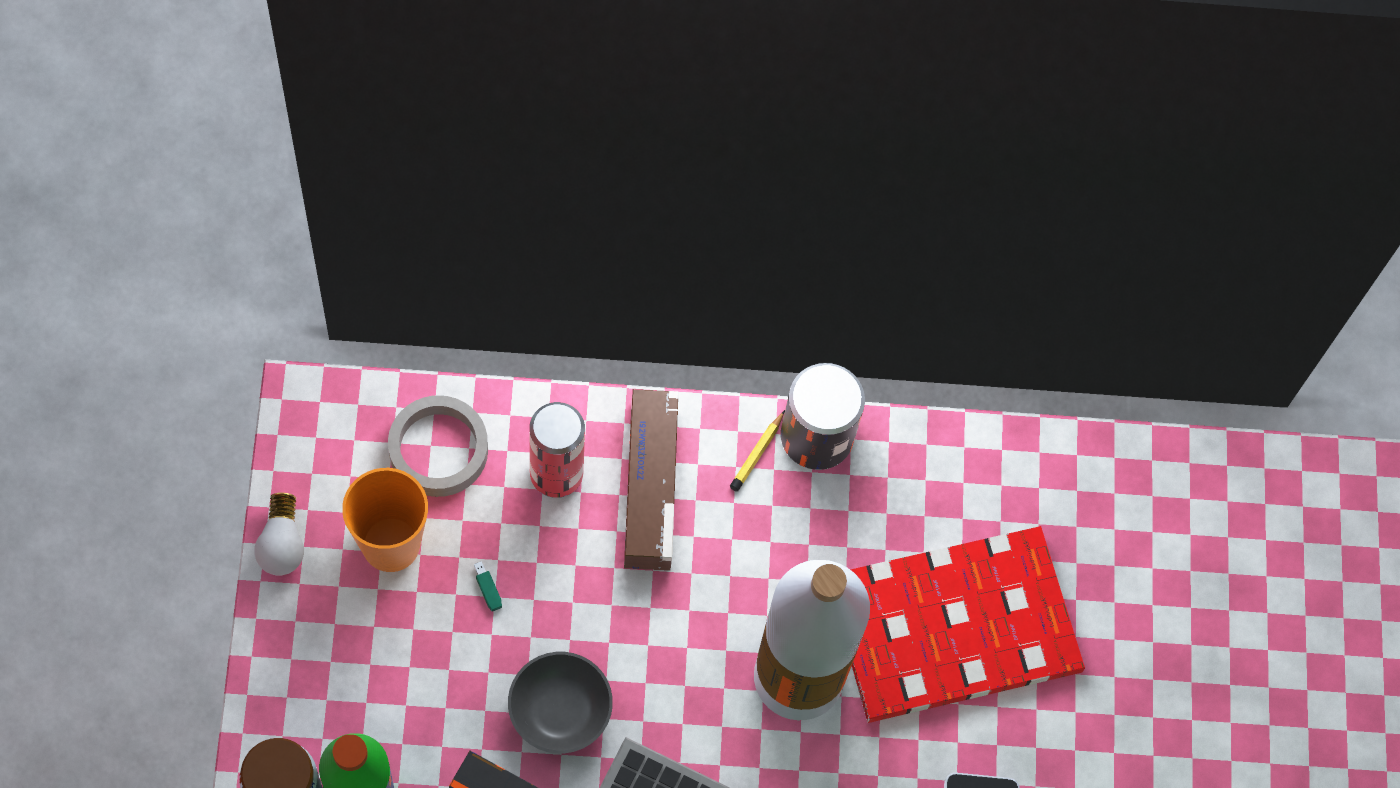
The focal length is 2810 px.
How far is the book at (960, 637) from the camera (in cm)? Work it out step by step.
Actual span ≈ 15.1 cm
Opposite edges: (940, 549), (975, 697)
Span in pixels = √((975 - 940)² + (697 - 549)²) = 152 px
Depth = focal length × actual span / span in pixels = 2810 × 15.1 / 152 = 279.2 cm
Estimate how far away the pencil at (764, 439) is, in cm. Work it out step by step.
Actual span ≈ 9.9 cm
Opposite edges: (733, 489), (784, 410)
Span in pixels = √((784 - 733)² + (489 - 410)²) = 94 px
Depth = focal length × actual span / span in pixels = 2810 × 9.9 / 94 = 295.9 cm
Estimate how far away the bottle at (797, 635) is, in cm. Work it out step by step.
Actual span ≈ 8.5 cm
Opposite edges: (765, 625), (855, 655)
Span in pixels = √((855 - 765)² + (655 - 625)²) = 95 px
Depth = focal length × actual span / span in pixels = 2810 × 8.5 / 95 = 251.4 cm
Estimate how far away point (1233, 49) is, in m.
2.713
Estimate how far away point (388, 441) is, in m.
2.772
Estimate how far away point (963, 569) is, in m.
2.764
